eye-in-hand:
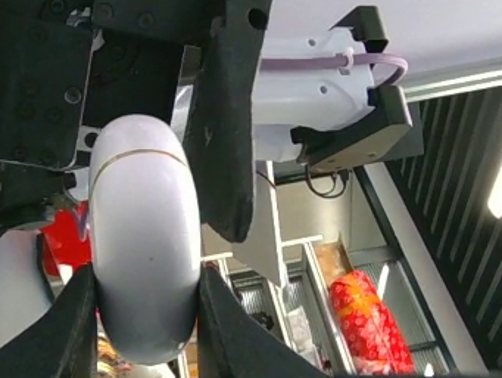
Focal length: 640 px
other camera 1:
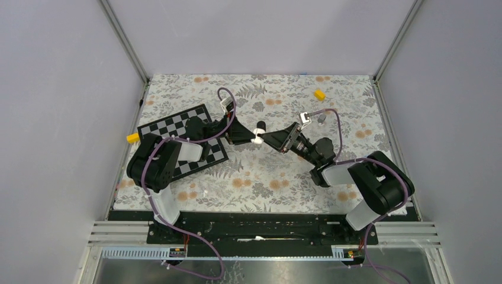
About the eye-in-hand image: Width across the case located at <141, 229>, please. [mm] 22 mm
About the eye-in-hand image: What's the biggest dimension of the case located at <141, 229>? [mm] 53 mm
